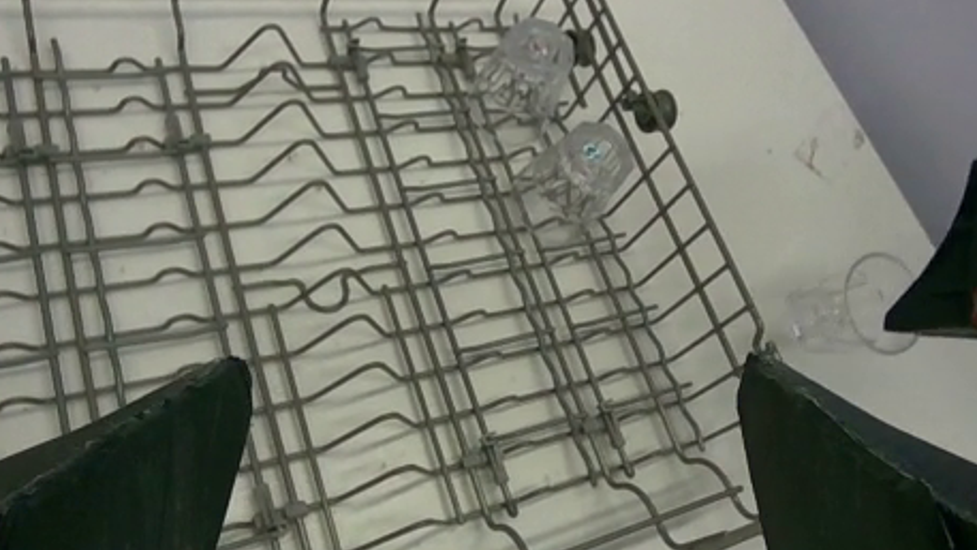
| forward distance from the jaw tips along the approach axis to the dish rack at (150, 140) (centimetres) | 31 |
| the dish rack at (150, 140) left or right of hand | left |
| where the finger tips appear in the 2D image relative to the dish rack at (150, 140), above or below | below |
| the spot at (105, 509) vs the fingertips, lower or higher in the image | lower |
